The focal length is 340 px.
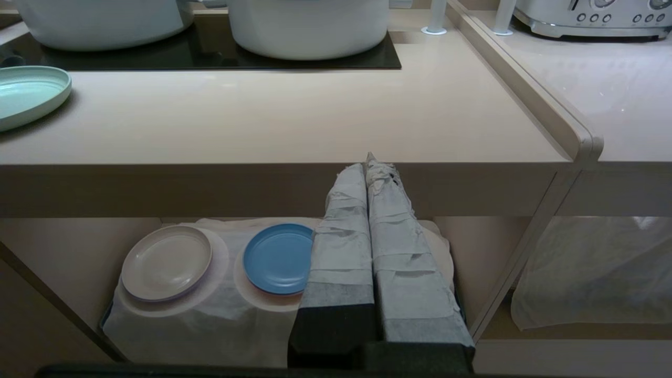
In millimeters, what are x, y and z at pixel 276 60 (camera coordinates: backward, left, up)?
(-615, 112, 242)

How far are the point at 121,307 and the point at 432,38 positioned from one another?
867 millimetres

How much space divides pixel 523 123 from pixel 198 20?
28.64 inches

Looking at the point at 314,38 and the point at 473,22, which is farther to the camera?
the point at 473,22

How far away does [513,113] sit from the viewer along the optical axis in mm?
467

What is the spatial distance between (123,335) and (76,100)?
0.478 m

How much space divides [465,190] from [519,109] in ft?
0.528

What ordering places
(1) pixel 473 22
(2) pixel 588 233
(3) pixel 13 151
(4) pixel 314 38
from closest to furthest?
(3) pixel 13 151, (4) pixel 314 38, (2) pixel 588 233, (1) pixel 473 22

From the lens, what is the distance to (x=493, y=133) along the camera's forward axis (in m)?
0.432

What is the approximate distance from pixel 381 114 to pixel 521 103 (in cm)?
20.9

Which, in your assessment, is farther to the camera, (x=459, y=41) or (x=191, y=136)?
(x=459, y=41)

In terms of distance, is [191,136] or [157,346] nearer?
[191,136]

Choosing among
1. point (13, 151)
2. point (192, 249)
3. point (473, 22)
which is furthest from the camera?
point (192, 249)

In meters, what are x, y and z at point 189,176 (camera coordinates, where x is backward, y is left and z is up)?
(-0.400, 0.177, 0.020)

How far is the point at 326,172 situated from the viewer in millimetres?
393

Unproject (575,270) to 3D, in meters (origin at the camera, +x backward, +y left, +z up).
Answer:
(-0.704, -0.500, -0.163)

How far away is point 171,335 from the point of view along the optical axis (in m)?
0.686

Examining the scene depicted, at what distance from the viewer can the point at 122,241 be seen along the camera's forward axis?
77.8 centimetres

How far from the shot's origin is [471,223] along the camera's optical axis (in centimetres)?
69.6

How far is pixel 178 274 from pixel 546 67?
2.785 ft

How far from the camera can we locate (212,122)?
453 mm

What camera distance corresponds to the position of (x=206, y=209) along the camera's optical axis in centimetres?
44.2

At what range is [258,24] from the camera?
1.862 feet
